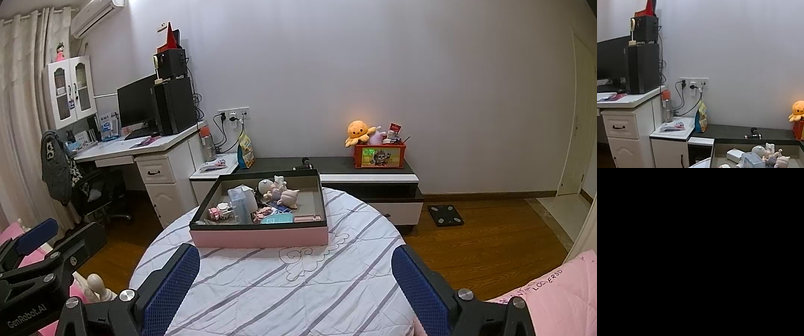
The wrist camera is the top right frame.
Of the black monitor at pixel [609, 61] and the white desk at pixel [598, 103], the one sitting further away is the black monitor.
Measured from the camera, point [677, 116] is 1.75m away.
From the camera, point [732, 91] is more distant than point [800, 123] by 0.31m.
Point [713, 52] has a depth from the camera of 1.62m.
The z-distance from the camera to point [640, 5] is 1.44m.
Point [737, 34] lies at roughly 1.55m from the camera.
